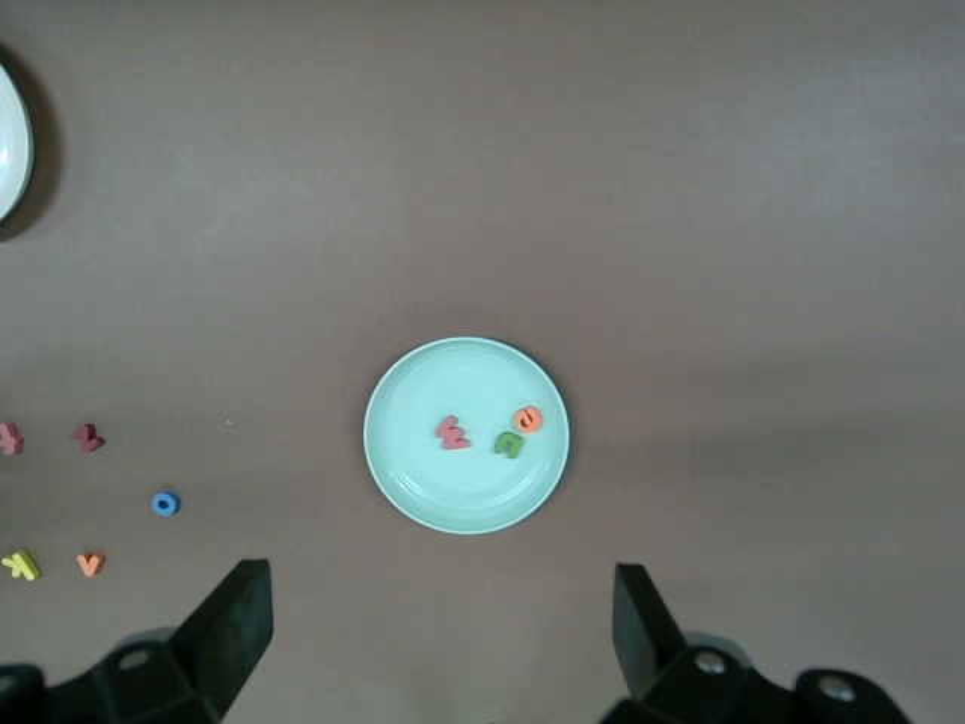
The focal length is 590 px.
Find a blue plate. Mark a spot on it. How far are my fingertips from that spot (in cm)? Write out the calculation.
Where the fingertips would meet: at (447, 576), depth ~ 16.4 cm
Blue plate: at (474, 489), depth ~ 59.3 cm
Ahead = object depth - fingertip depth = 59.3 - 16.4 = 42.9 cm
Right of the fingertips ~ -0.1 cm
Down from the fingertips ~ 6.7 cm
Straight-line distance = sqrt(ahead**2 + right**2 + down**2) = sqrt(42.9**2 + (-0.1)**2 + 6.7**2) = 43.4 cm
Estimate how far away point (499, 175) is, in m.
0.539
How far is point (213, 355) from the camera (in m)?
0.581
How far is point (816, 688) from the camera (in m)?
0.096
